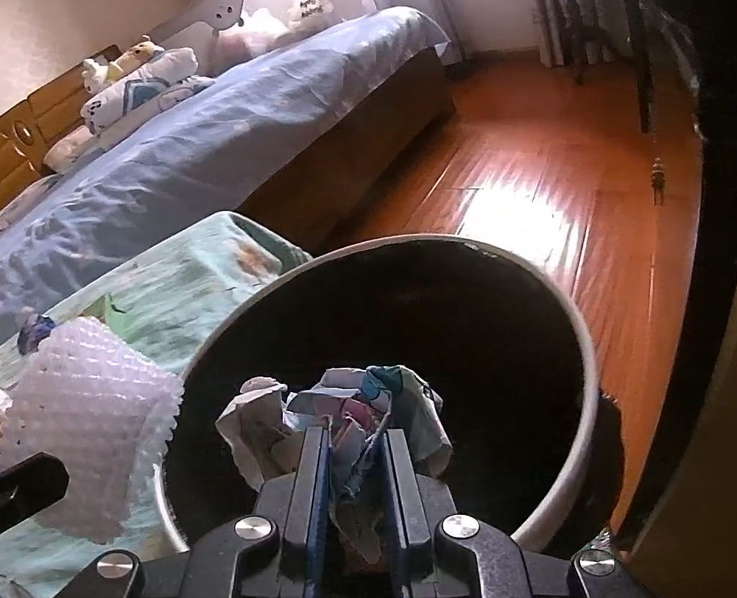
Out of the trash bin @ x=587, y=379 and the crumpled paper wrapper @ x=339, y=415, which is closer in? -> crumpled paper wrapper
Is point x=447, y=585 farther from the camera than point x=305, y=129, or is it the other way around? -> point x=305, y=129
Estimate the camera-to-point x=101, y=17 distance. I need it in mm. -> 2288
